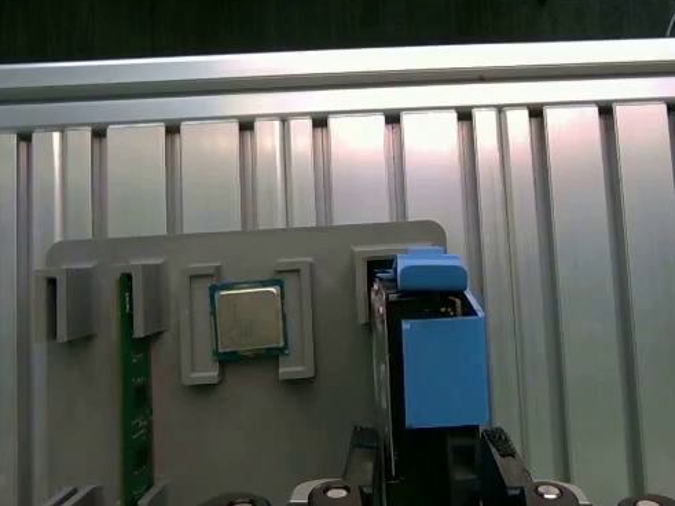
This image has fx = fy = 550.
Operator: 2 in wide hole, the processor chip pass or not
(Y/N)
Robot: Y
